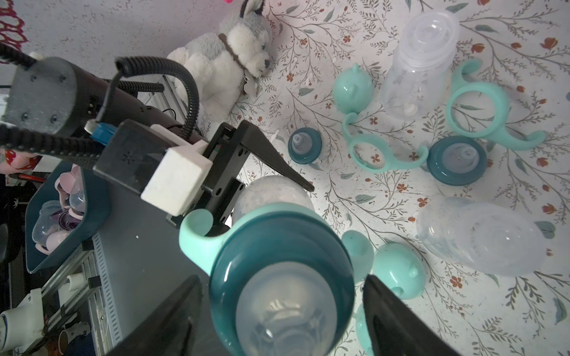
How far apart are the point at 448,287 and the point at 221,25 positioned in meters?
0.56

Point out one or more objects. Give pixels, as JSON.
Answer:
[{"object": "dark teal round nipple collar", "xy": [277, 237]}]

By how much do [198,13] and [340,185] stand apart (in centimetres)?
57.4

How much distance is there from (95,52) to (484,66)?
2.605 feet

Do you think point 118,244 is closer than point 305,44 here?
No

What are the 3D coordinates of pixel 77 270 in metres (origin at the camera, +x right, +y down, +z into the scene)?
(-0.671, 0.293, 0.651)

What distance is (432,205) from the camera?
0.26 meters

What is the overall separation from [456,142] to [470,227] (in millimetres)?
161

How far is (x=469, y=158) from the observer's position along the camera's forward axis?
0.853 feet

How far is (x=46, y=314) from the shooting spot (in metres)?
0.66

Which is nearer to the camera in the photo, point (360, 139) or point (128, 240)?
point (360, 139)

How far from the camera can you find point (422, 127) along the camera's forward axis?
0.32 meters

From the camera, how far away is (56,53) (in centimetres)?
45.0

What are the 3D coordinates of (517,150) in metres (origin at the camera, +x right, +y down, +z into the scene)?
(0.305, -0.029, 0.258)

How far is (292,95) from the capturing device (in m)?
0.42

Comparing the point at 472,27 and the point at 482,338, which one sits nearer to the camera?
the point at 482,338

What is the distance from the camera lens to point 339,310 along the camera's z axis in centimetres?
7.5

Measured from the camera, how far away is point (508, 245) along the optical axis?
158 millimetres
